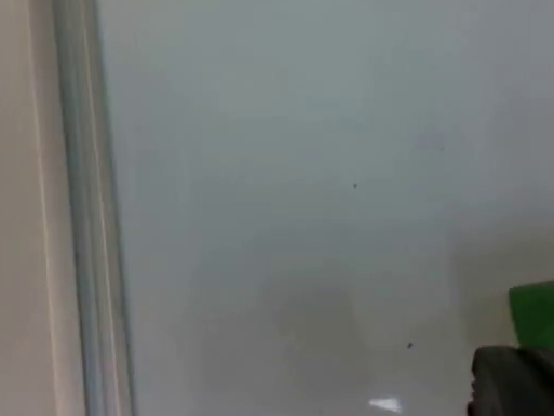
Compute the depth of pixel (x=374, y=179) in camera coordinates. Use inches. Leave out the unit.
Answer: 7.3
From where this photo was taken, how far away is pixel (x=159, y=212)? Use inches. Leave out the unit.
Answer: 6.7
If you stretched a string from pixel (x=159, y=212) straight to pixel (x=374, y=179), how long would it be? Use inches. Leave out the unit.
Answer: 2.4
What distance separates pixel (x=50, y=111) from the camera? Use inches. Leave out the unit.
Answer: 6.7
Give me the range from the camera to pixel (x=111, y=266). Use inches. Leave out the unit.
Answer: 6.5
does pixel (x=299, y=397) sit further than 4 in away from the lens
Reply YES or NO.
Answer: YES
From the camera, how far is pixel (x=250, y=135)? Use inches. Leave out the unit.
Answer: 7.1
